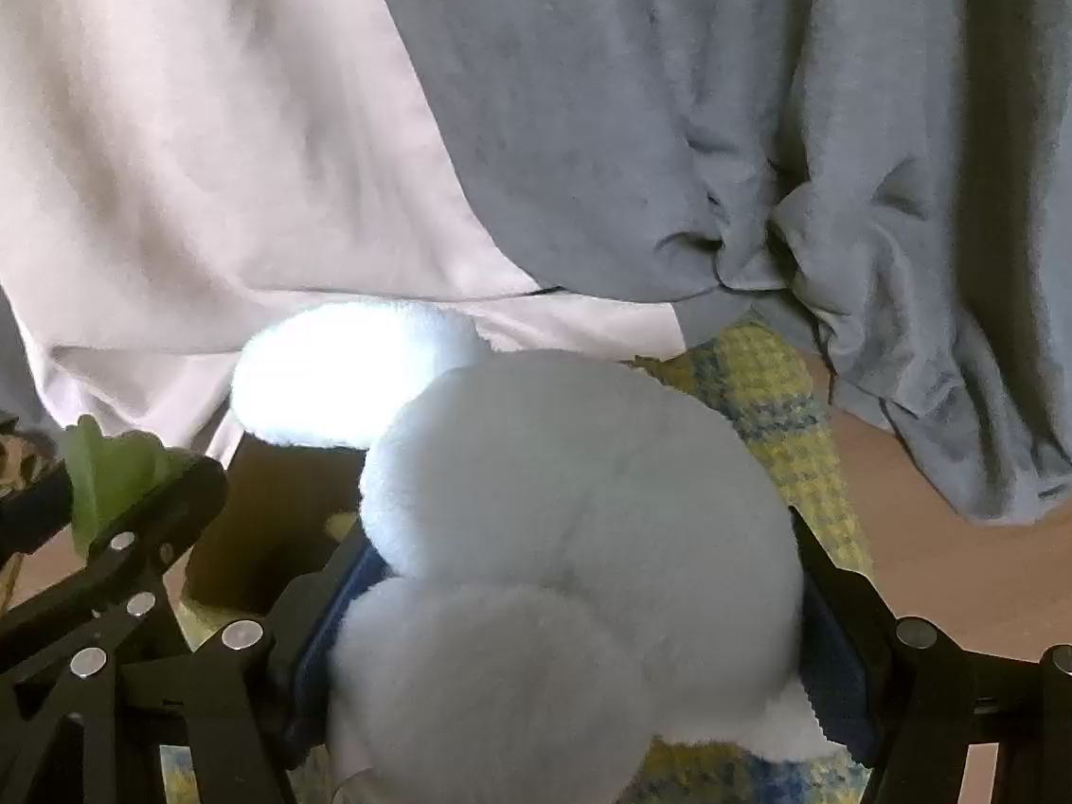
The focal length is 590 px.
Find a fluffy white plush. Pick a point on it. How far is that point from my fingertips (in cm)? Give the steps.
Where the fingertips would meet: at (583, 524), depth ≈ 12.9 cm
Fluffy white plush: at (329, 375), depth ≈ 10.8 cm
Ahead = object depth − fingertip depth = 10.8 − 12.9 = -2.1 cm
Right of the fingertips ≈ -5.0 cm
Down from the fingertips ≈ -3.4 cm
Total distance = √(ahead² + right² + down²) = √((-2.1)² + (-5.0)² + (-3.4)²) = 6.4 cm
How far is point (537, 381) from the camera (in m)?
0.101
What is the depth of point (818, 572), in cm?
9.1
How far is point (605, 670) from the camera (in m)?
0.074
